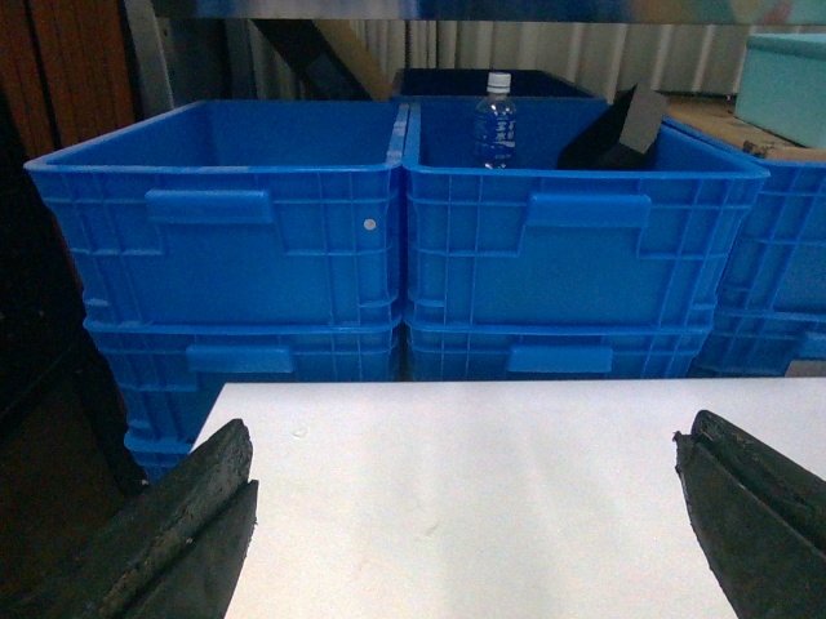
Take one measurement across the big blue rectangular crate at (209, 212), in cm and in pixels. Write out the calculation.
True span ≈ 30.5 cm
Endpoints: (53, 212), (399, 212)
Apparent span = 399 − 53 = 346 px
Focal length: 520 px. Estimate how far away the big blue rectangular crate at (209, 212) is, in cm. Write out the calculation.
Depth = focal length × true span / apparent span = 520 × 30.5 / 346 = 45.8 cm
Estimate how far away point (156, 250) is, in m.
0.466
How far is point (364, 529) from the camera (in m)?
0.379
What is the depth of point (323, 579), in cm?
34.5
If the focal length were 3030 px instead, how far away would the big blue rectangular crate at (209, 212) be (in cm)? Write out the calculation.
Depth = focal length × true span / apparent span = 3030 × 30.5 / 346 = 267.1 cm
